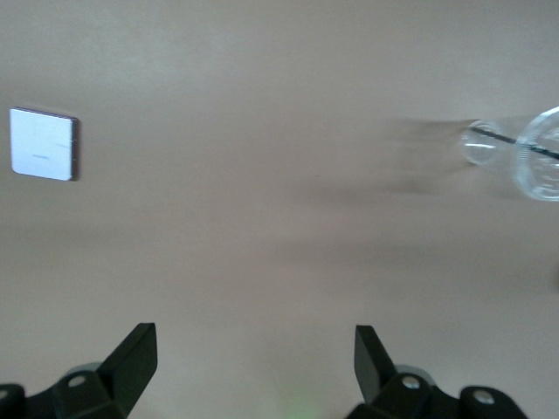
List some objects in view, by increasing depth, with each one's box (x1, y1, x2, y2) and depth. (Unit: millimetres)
1. clear glass cup: [460, 107, 559, 202], 343 mm
2. black stirring stick: [469, 127, 559, 161], 345 mm
3. white rectangular box: [10, 108, 78, 181], 440 mm

